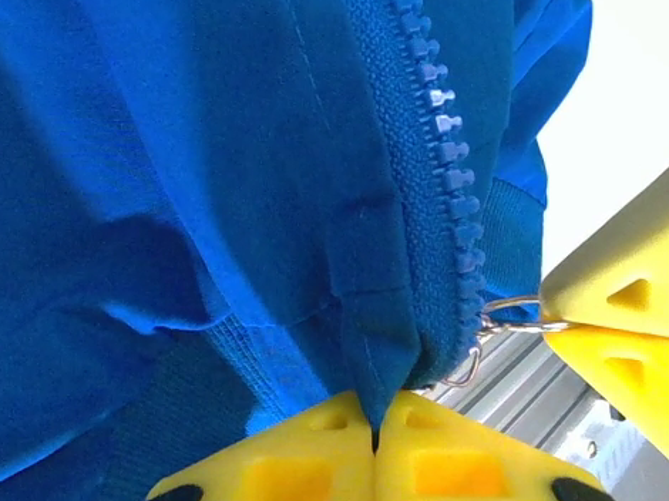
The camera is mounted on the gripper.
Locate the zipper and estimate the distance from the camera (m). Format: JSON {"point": [409, 57], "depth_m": 0.081}
